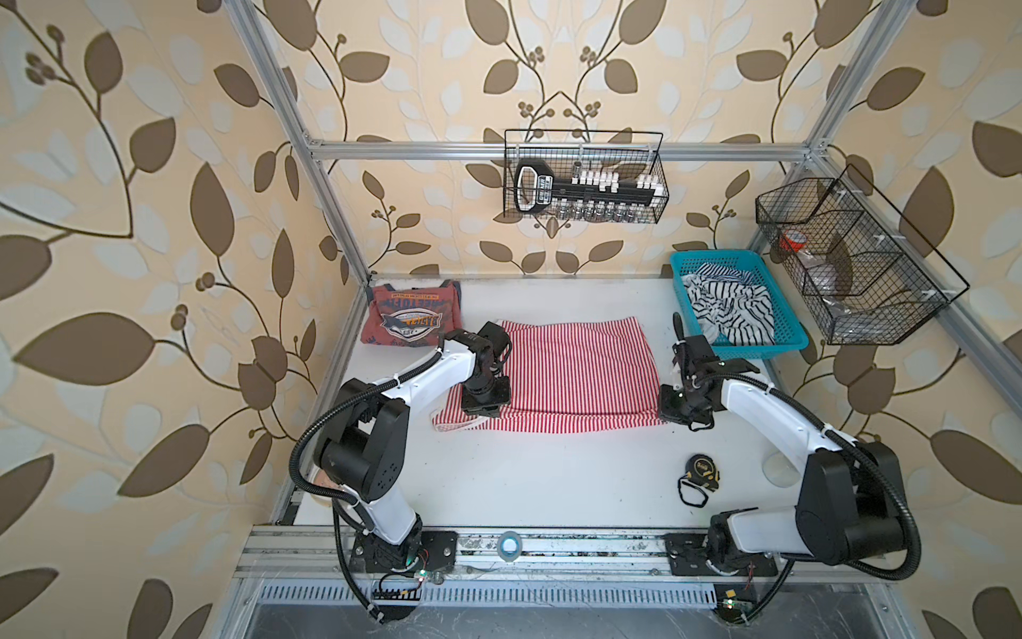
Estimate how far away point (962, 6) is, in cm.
65.0
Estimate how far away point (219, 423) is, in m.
0.698
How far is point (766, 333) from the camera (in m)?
1.051
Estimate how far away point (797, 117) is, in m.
0.890
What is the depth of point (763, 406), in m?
0.545
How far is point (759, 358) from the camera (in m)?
1.020
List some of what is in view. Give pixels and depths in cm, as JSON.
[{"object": "black tape measure", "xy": [701, 469], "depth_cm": 83.0}, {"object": "black white striped garment", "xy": [727, 303], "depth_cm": 109.0}, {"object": "round blue button", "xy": [509, 544], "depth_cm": 76.9}, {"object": "red capped plastic bottle", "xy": [793, 239], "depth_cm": 89.6}, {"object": "black socket set tool", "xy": [592, 195], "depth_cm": 84.7}]
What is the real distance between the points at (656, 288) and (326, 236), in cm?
97.1
